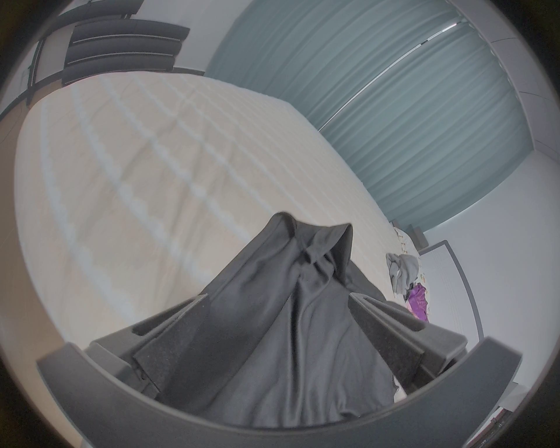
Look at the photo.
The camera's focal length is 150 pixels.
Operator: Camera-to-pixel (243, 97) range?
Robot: About 47.5cm.
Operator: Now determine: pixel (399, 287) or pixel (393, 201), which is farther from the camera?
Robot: Pixel (393, 201).
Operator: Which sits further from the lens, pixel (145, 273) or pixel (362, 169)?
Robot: Pixel (362, 169).
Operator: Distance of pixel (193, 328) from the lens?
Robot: About 7.1cm.
